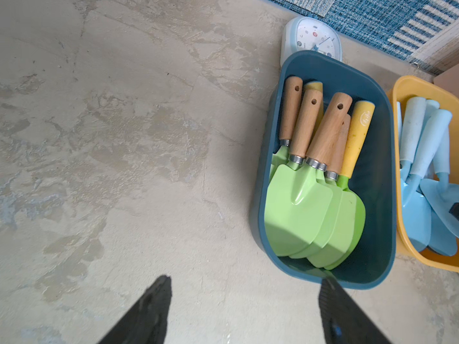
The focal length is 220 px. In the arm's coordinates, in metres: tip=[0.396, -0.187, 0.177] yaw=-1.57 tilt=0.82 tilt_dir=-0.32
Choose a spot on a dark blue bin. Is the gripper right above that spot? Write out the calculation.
Dark blue bin: pixel (363, 271)
Where the gripper would land: (203, 256)
Offset right in the image ~ 0.168 m
Offset up in the image ~ -0.016 m
Image right, in the arm's axes = (cos(yaw), sin(yaw)) = (cos(-1.57), sin(-1.57)) = (0.001, -1.000)
Image up, in the arm's axes = (-sin(yaw), cos(yaw)) = (1.000, 0.001)
Move = offset right * image right + offset up * image up = 0.168 * (0.001, -1.000) + (-0.016) * (1.000, 0.001) = (-0.016, -0.168) m
Target = tip + move = (0.396, -0.187) + (-0.016, -0.168) = (0.380, -0.355) m
Distance to move = sqrt((-0.016)**2 + (-0.168)**2) = 0.169 m
Lined up (within 0.02 m)? 0.169 >= 0.02, so no
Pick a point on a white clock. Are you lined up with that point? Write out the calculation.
White clock: pixel (307, 34)
Where the gripper would land: (203, 256)
Offset right in the image ~ 0.127 m
Offset up in the image ~ 0.283 m
Image right, in the arm's axes = (cos(yaw), sin(yaw)) = (cos(-1.57), sin(-1.57)) = (0.001, -1.000)
Image up, in the arm's axes = (-sin(yaw), cos(yaw)) = (1.000, 0.001)
Move = offset right * image right + offset up * image up = 0.127 * (0.001, -1.000) + 0.283 * (1.000, 0.001) = (0.283, -0.127) m
Target = tip + move = (0.396, -0.187) + (0.283, -0.127) = (0.679, -0.314) m
Distance to move = sqrt(0.283**2 + (-0.127)**2) = 0.310 m
Lined up (within 0.02 m)? 0.310 >= 0.02, so no
